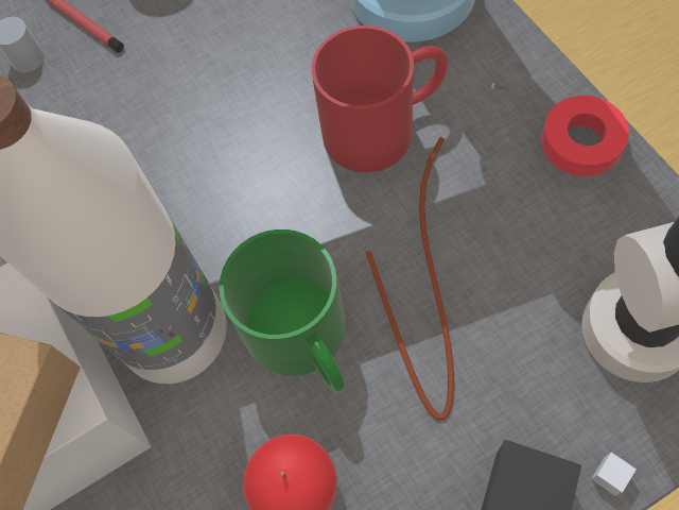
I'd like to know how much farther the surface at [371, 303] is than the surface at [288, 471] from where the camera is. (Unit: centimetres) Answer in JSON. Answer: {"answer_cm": 10.8}
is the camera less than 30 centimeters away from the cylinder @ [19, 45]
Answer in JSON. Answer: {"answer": false}
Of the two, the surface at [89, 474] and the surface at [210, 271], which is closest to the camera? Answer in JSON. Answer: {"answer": "surface at [89, 474]"}
